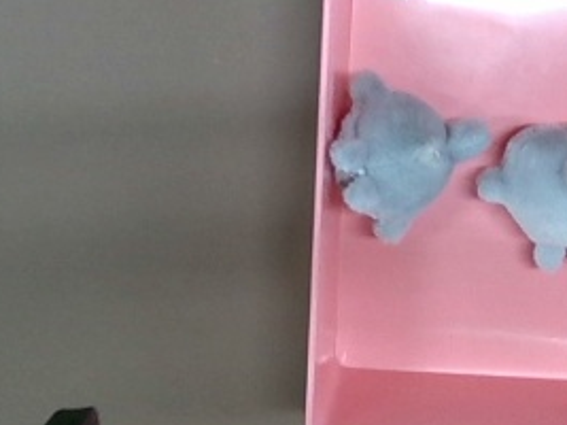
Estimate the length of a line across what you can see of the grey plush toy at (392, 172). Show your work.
Physical size ≈ 8.5 cm
Endpoints: (373, 217), (424, 102)
Apparent size = √((424 - 373)² + (217 - 102)²) = 126 px
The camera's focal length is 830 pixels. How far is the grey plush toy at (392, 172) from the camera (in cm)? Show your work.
Depth = focal length · physical size / apparent size = 830 · 8.5 / 126 = 56.0 cm
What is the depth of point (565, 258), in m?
0.621
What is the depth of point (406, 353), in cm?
63.3
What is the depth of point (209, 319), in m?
0.632
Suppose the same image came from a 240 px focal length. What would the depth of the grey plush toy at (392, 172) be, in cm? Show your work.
Depth = focal length · physical size / apparent size = 240 · 8.5 / 126 = 16.2 cm
